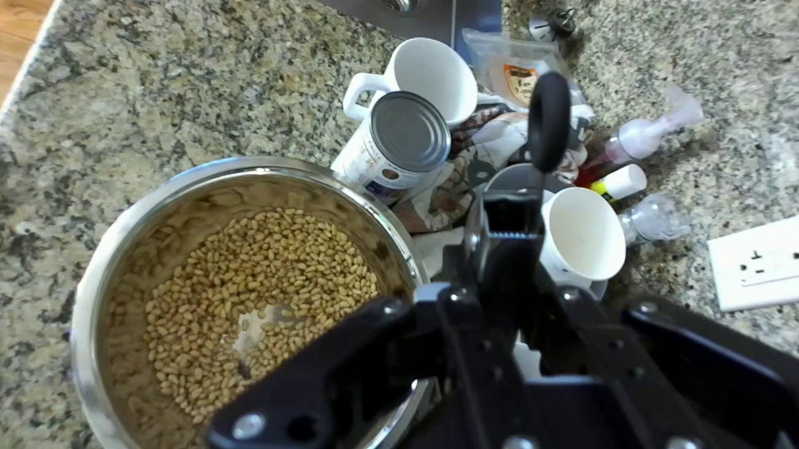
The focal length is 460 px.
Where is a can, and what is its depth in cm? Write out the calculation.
Pixel: (395, 150)
Edge pixels: (368, 189), (429, 103)
Span in the image = sqrt((429 - 368)^2 + (189 - 103)^2) = 105 px
Real span ≈ 9.2 cm
Distance = focal length * real span / span in the image = 460 * 9.2 / 105 = 40.3 cm
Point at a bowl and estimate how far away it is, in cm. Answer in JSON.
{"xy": [240, 186], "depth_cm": 36.1}
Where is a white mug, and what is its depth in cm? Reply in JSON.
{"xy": [428, 72], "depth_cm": 45.1}
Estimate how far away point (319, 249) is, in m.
0.40
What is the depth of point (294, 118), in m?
0.46
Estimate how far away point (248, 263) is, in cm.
38.1
